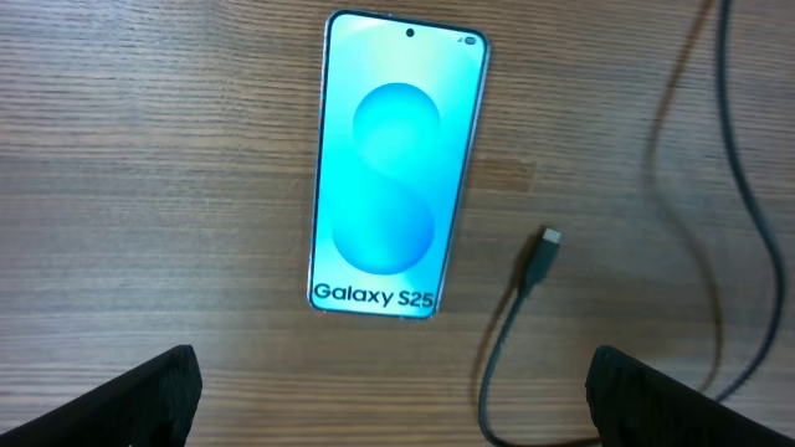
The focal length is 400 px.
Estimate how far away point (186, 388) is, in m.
0.09
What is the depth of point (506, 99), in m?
0.19
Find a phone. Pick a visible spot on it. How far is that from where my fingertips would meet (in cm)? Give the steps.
Where the fingertips would meet: pixel (394, 367), depth ≈ 9.5 cm
Phone: pixel (404, 66), depth ≈ 17.4 cm
Forward = object depth − fingertip depth = 17.4 − 9.5 = 7.9 cm
Right of the fingertips ≈ 0.4 cm
Down from the fingertips ≈ -10.2 cm
Total distance = √(forward² + right² + down²) = √(7.9² + 0.4² + (-10.2)²) = 12.9 cm
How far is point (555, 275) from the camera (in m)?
0.23
